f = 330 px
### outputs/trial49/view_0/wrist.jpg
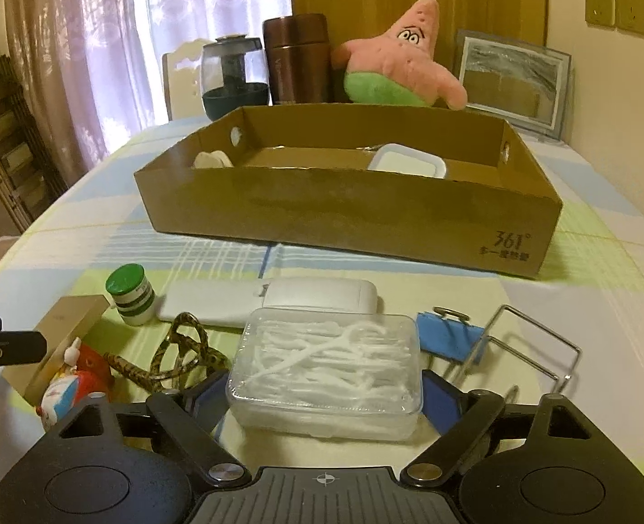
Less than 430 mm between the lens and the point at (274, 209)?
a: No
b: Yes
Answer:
b: Yes
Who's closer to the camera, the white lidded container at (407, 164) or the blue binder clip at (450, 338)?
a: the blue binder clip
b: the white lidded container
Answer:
a: the blue binder clip
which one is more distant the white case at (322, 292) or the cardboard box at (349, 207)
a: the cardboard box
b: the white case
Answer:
a: the cardboard box
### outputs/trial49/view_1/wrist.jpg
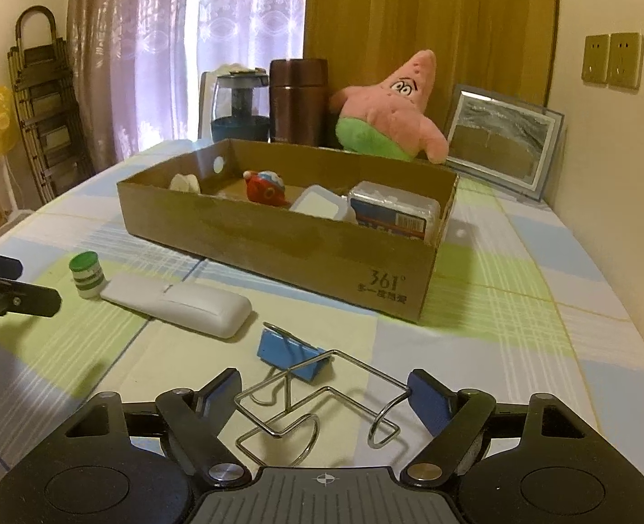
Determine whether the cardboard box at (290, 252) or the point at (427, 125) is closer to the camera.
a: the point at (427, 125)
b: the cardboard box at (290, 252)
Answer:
b: the cardboard box at (290, 252)
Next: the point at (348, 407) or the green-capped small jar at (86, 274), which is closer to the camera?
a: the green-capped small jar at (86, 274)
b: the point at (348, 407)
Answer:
b: the point at (348, 407)
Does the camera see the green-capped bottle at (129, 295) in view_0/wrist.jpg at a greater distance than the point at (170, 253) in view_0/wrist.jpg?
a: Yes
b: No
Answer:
b: No
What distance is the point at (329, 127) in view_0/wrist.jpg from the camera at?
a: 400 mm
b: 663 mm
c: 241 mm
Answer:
a: 400 mm
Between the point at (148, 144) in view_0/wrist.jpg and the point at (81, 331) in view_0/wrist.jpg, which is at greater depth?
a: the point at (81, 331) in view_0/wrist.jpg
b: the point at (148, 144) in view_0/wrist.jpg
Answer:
b: the point at (148, 144) in view_0/wrist.jpg
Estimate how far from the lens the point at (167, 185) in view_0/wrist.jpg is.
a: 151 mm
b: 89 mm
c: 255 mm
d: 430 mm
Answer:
c: 255 mm
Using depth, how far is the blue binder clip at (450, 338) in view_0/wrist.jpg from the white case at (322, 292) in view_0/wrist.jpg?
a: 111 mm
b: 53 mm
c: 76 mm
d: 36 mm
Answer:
c: 76 mm
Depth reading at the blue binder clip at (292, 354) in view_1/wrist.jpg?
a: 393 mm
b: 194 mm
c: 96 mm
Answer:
b: 194 mm
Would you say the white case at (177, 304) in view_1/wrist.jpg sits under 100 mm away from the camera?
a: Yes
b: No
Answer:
b: No
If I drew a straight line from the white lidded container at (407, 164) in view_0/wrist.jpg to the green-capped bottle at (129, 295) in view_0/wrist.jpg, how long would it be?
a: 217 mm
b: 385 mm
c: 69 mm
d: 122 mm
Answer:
a: 217 mm
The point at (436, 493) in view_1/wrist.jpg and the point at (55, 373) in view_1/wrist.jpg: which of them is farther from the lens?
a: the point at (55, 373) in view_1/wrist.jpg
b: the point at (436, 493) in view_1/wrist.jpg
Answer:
a: the point at (55, 373) in view_1/wrist.jpg
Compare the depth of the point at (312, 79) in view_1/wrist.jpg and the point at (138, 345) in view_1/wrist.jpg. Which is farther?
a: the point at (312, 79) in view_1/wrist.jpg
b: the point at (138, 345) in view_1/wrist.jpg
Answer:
a: the point at (312, 79) in view_1/wrist.jpg
